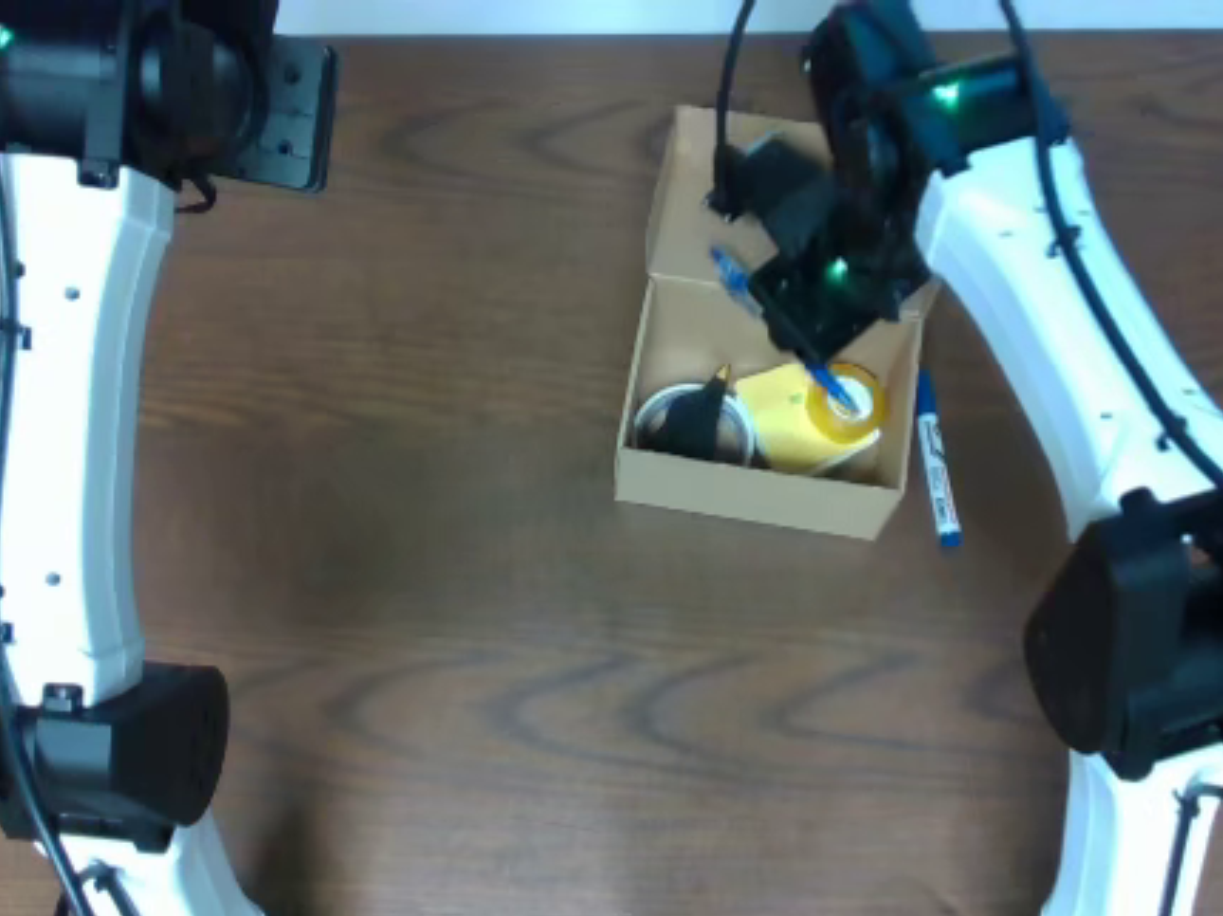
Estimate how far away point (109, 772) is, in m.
0.423
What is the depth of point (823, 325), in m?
0.738
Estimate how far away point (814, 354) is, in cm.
73.4
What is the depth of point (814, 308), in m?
0.739
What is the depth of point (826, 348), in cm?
73.4
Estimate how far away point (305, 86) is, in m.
0.588
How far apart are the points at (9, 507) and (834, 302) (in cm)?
46.4
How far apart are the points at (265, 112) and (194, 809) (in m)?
0.305
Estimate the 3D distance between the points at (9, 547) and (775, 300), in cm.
44.6
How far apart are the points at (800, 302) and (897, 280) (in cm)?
6.1
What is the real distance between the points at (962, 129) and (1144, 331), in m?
0.122
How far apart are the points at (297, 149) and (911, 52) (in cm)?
30.5
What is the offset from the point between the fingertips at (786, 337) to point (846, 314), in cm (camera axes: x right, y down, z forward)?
1.9, 0.1, -10.3
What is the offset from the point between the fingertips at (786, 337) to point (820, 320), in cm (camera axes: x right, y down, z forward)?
0.4, 0.4, -10.5
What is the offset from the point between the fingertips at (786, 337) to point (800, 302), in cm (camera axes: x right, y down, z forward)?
-0.7, -0.5, -10.5
